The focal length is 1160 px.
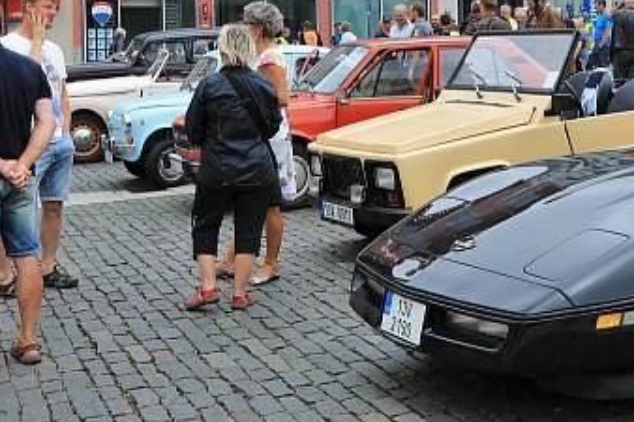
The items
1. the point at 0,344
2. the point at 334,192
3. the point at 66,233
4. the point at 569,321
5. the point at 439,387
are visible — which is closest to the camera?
the point at 569,321

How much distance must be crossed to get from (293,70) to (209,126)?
7183 mm

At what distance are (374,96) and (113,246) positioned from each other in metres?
2.74

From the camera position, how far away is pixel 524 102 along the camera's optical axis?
8.14 metres

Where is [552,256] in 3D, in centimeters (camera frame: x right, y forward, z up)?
(93, 456, -18)

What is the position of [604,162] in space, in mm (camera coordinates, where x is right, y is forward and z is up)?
(1417, 5632, 234)

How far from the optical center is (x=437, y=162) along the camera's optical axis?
7526 mm

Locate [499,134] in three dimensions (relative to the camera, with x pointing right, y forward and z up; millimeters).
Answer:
(1219, 7705, 509)

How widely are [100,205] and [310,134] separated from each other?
8.68 ft

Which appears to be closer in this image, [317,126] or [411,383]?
[411,383]

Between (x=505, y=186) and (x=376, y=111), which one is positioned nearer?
(x=505, y=186)

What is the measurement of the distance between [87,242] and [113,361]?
3.82m

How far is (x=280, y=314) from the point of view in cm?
681

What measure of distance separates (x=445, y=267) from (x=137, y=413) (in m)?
1.46

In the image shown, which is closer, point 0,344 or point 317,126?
point 0,344

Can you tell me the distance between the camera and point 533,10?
14.6m

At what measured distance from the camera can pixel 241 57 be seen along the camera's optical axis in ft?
23.0

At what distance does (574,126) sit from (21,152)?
3.65 meters

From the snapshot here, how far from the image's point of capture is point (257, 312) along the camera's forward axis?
22.6 feet

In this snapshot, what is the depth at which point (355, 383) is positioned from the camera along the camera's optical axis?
5.38m

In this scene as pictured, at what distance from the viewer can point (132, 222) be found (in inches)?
424

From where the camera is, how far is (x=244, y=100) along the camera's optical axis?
6.89 metres

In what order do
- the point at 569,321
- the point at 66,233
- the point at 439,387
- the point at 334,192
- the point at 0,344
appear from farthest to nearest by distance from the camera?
the point at 66,233 > the point at 334,192 > the point at 0,344 > the point at 439,387 > the point at 569,321
